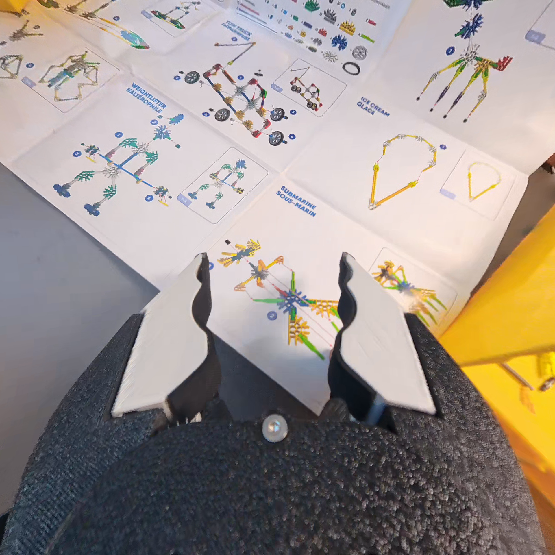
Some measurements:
closest between point (x=211, y=85) and point (x=220, y=206): Point (x=220, y=206)
closer: point (x=473, y=156) or point (x=447, y=377): Point (x=447, y=377)
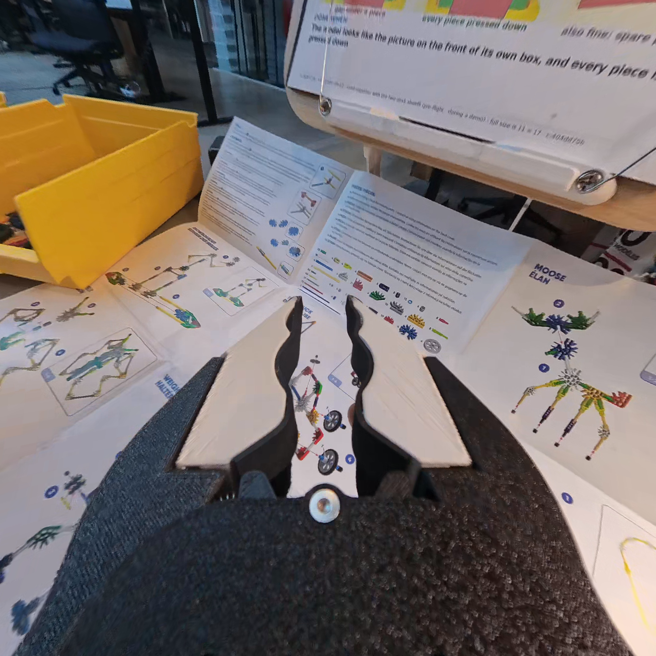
closest between point (x=564, y=183) and point (x=124, y=70): Point (x=564, y=183)
closer: point (x=389, y=379) or point (x=66, y=341): Point (x=389, y=379)
